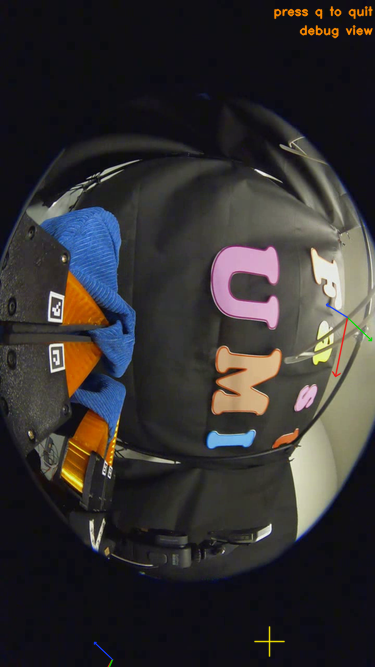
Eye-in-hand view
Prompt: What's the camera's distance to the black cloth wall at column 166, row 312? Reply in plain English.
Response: 0.524 m or so.

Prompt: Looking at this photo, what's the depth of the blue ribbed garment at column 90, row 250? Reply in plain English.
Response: 0.107 m or so.

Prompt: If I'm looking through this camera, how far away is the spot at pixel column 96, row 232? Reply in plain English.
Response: 0.106 m.

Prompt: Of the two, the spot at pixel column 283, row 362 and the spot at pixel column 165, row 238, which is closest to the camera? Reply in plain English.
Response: The spot at pixel column 165, row 238 is closest.

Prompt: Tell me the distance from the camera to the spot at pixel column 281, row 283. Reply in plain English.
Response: Roughly 0.482 m.

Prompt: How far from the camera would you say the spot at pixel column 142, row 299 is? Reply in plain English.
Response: I'd estimate 0.504 m.

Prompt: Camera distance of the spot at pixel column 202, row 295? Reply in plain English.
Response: That's 0.517 m.

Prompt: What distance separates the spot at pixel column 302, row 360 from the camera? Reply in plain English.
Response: 0.557 m.

